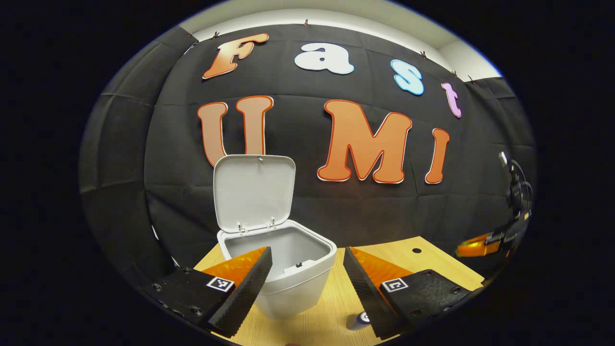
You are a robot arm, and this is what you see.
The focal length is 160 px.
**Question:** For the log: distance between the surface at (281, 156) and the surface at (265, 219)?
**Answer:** The distance is about 0.214 meters.

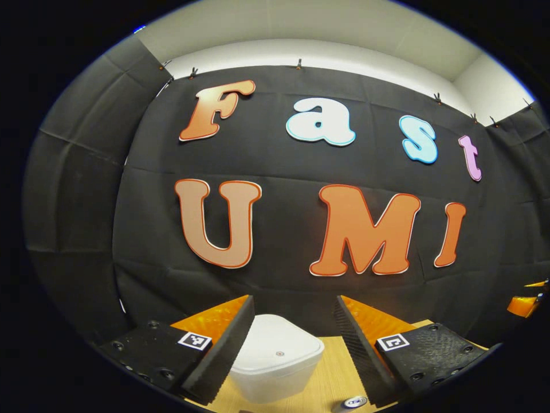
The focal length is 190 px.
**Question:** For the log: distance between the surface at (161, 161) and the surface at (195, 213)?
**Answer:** The distance is about 0.318 meters.

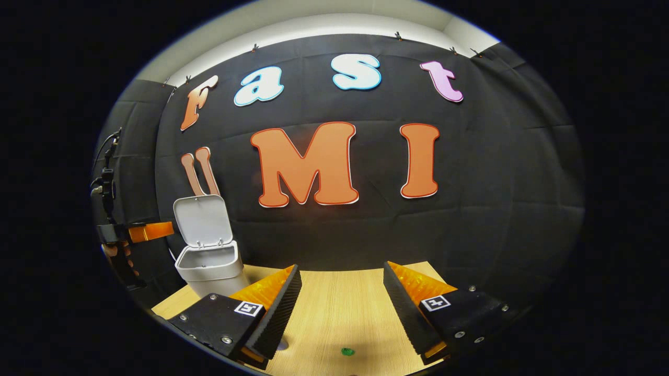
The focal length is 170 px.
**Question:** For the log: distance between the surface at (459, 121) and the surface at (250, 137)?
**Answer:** The distance is about 0.842 meters.

